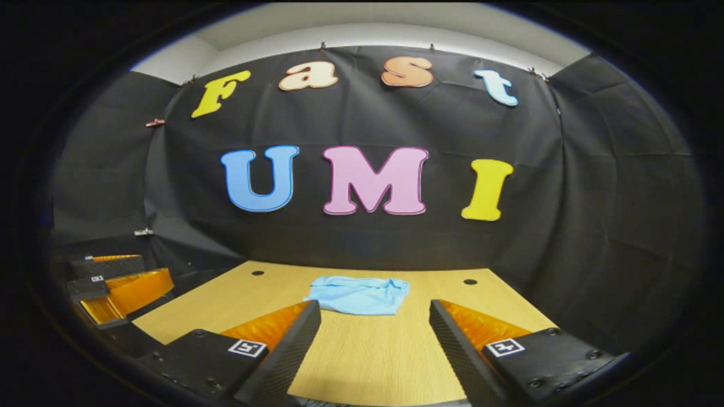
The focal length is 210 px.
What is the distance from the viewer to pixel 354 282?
2.348 feet

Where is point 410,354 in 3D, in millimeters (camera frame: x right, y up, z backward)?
(105, -384, -342)

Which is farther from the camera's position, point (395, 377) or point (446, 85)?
point (446, 85)

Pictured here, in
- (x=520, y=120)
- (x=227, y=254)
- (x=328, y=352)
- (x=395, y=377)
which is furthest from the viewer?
(x=227, y=254)

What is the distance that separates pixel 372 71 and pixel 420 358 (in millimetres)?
988

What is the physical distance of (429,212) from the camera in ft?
2.456

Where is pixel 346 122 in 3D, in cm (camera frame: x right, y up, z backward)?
(-5.7, 32.1, -67.3)

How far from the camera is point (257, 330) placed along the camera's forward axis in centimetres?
8.3

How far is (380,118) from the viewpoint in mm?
661

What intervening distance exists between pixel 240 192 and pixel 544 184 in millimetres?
1262

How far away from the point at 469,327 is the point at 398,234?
706 mm

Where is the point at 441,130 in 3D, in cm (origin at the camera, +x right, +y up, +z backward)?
(27.0, 29.9, -65.5)

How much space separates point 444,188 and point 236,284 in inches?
35.36

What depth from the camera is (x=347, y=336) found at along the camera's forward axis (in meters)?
0.418

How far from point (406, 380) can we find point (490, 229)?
727 mm

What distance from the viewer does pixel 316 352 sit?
0.347 metres

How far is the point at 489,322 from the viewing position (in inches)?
3.33

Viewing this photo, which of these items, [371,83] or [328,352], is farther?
[371,83]

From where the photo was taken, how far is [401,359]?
12.85 inches

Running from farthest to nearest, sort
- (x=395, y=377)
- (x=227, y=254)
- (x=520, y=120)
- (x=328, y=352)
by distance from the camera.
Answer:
1. (x=227, y=254)
2. (x=520, y=120)
3. (x=328, y=352)
4. (x=395, y=377)

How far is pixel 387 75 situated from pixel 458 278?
926 millimetres

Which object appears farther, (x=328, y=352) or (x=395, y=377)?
(x=328, y=352)

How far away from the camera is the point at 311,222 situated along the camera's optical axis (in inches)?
31.10
